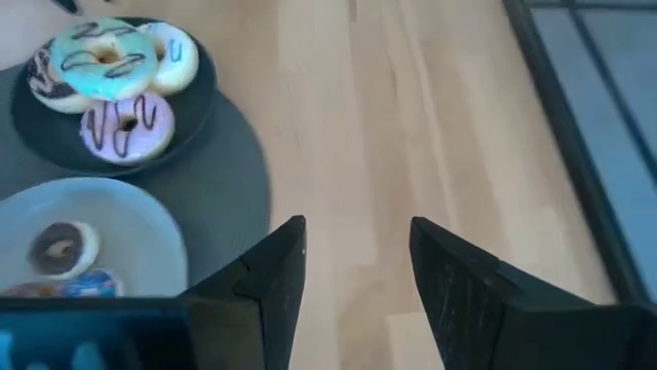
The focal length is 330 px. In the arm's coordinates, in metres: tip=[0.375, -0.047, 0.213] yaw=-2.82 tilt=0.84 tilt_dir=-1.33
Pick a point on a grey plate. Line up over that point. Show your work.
Grey plate: pixel (142, 253)
Where the gripper would land: (315, 312)
Gap right in the image: about -0.162 m
Gap up in the image: about 0.046 m
Image right, in the arm's axes = (cos(yaw), sin(yaw)) = (cos(-2.82), sin(-2.82)) = (-0.949, -0.316)
Image up, in the arm's axes = (-sin(yaw), cos(yaw)) = (0.316, -0.949)
Move = gap right * image right + gap up * image up = -0.162 * (-0.949, -0.316) + 0.046 * (0.316, -0.949) = (0.168, 0.008) m
New position = tip + move = (0.375, -0.047) + (0.168, 0.008) = (0.543, -0.039) m
Distance to move = sqrt(0.168^2 + 0.008^2) = 0.168 m
Lined up already (within 0.02 m)? 0.168 >= 0.02, so no
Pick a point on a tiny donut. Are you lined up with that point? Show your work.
Tiny donut: pixel (126, 126)
Where the gripper would land: (315, 312)
Gap right in the image: about -0.193 m
Gap up in the image: about 0.162 m
Image right, in the arm's axes = (cos(yaw), sin(yaw)) = (cos(-2.82), sin(-2.82)) = (-0.949, -0.316)
Image up, in the arm's axes = (-sin(yaw), cos(yaw)) = (0.316, -0.949)
Move = gap right * image right + gap up * image up = -0.193 * (-0.949, -0.316) + 0.162 * (0.316, -0.949) = (0.234, -0.093) m
New position = tip + move = (0.375, -0.047) + (0.234, -0.093) = (0.609, -0.140) m
Distance to move = sqrt(0.234^2 + (-0.093)^2) = 0.252 m
Lined up (within 0.02 m)? 0.252 >= 0.02, so no
